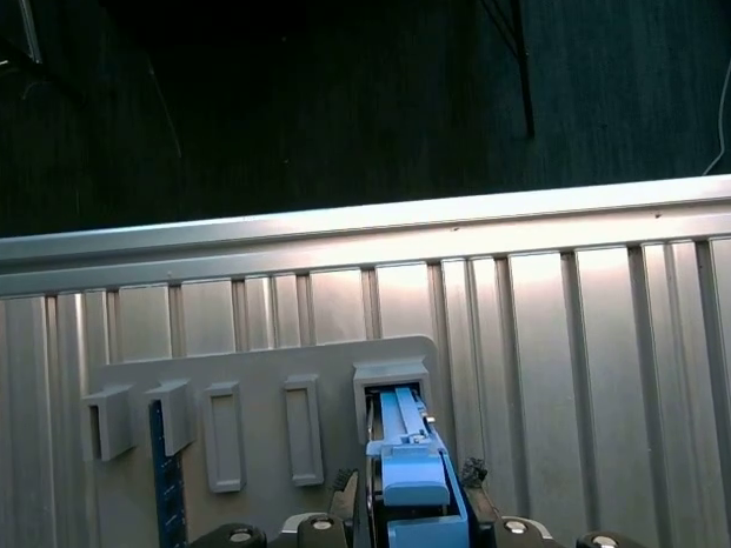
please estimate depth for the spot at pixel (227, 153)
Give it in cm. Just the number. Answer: 108.4
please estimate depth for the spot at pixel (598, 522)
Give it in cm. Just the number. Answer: 27.1
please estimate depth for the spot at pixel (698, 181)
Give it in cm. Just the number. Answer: 27.5
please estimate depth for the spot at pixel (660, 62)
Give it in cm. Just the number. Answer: 107.9
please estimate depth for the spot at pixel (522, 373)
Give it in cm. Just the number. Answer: 27.4
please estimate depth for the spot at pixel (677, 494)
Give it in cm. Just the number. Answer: 27.2
